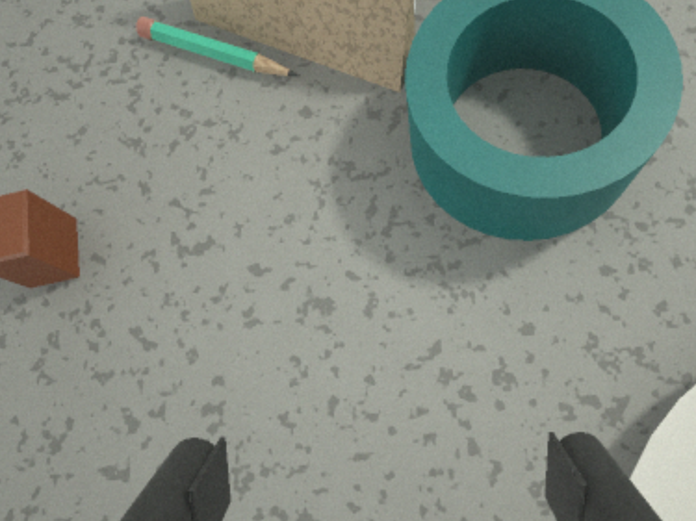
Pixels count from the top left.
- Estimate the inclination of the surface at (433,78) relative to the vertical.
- 90°
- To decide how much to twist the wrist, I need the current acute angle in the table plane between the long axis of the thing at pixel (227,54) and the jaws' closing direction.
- 23°
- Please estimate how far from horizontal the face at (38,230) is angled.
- 90°
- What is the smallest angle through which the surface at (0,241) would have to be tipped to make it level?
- 0°
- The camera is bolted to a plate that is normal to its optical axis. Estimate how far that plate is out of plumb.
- 70°
